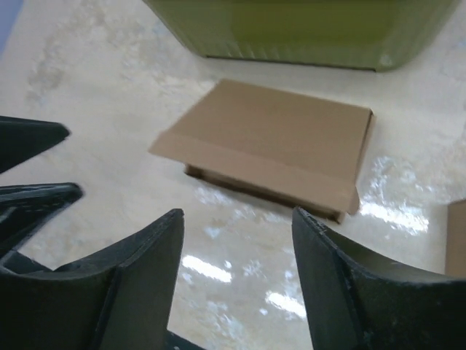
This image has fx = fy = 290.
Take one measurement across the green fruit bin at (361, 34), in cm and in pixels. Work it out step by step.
Real size: about 29.4 cm
Opposite edges: (175, 35), (435, 35)
Apparent size = 435 - 175 = 260 px
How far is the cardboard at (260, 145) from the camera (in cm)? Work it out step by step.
Real size: about 19.2 cm
Opposite edges: (172, 127), (359, 166)
Apparent size = sqrt((359 - 172)^2 + (166 - 127)^2) = 191 px
Depth = focal length * real size / apparent size = 290 * 19.2 / 191 = 29.2 cm
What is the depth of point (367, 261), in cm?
7.8
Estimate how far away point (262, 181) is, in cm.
24.9
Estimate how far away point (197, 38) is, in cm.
35.9
